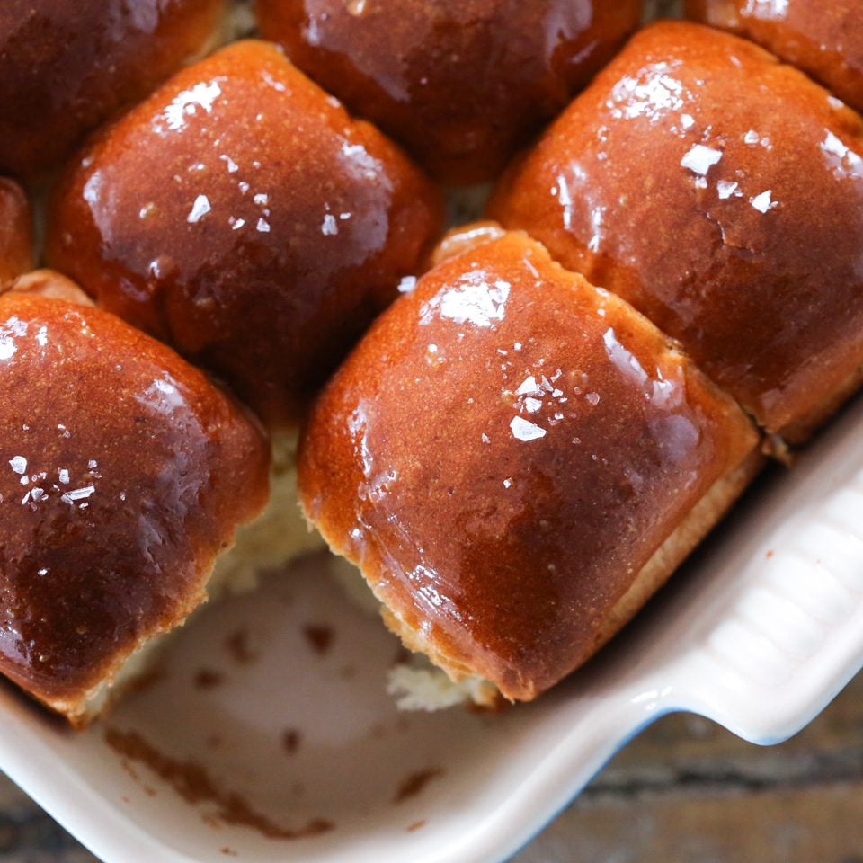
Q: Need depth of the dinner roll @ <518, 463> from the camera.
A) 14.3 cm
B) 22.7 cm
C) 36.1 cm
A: B
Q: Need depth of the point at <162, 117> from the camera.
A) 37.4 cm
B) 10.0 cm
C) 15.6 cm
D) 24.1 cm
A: D
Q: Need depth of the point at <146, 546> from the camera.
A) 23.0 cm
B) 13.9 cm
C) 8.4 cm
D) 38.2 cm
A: A
